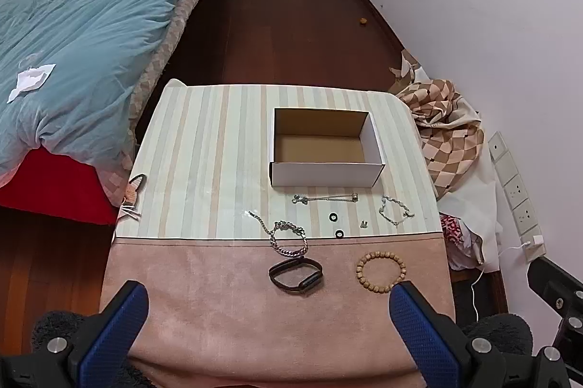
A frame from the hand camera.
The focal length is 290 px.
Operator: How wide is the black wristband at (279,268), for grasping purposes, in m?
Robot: 0.073 m
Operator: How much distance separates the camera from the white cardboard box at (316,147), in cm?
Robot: 53.6 cm
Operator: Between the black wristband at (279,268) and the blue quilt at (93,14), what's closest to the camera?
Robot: The black wristband
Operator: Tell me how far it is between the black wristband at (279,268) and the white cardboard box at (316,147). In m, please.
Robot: 0.238 m
